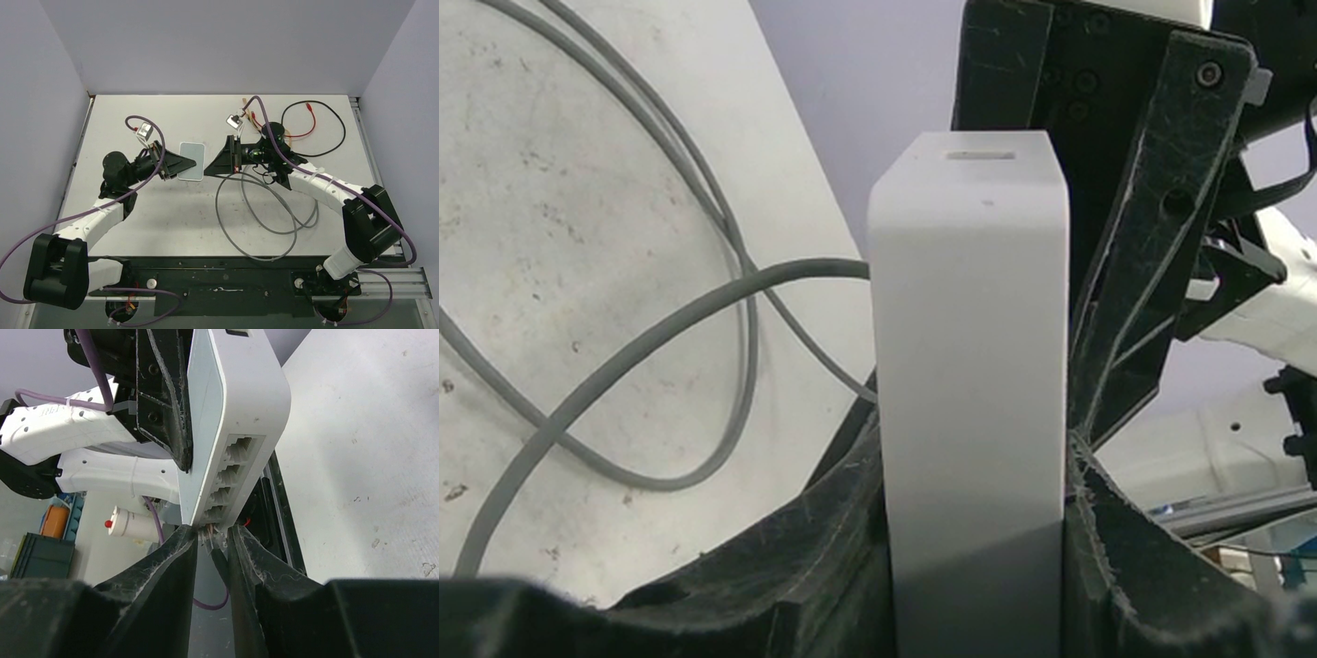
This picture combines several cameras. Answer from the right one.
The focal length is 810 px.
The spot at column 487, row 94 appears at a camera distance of 43.8 centimeters.
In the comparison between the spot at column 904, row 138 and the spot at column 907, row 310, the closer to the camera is the spot at column 907, row 310.
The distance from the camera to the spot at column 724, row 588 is 7.7 centimeters.
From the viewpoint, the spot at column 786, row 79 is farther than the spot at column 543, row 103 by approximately 34.7 centimeters.
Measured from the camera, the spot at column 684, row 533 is 47.2 centimeters away.
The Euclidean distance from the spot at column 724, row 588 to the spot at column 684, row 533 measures 41.5 centimeters.
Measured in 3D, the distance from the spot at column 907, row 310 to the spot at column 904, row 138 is 74.9 centimeters.
